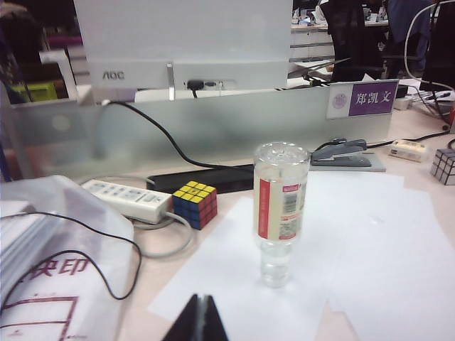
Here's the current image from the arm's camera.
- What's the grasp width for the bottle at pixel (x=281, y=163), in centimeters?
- 5.6 centimeters
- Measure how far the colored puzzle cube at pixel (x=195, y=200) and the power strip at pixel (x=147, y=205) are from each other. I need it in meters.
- 0.085 meters
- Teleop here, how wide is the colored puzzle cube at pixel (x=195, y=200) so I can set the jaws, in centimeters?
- 7.9 centimeters
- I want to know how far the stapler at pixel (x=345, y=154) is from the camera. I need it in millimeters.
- 747 millimeters
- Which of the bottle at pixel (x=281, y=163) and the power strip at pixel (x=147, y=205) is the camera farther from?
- The power strip
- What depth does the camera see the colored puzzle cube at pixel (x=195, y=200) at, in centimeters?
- 54.5 centimeters
